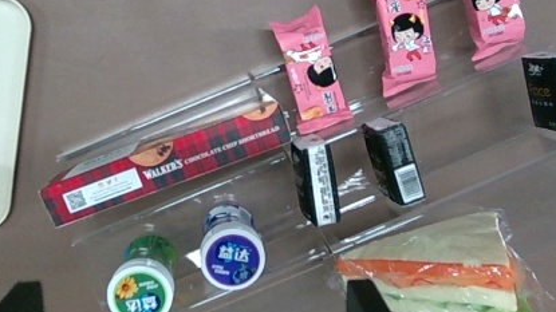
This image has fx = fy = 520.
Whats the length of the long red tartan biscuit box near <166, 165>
0.236 m
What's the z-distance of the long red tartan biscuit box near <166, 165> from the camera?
0.482 m
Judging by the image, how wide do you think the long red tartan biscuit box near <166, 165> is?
0.043 m
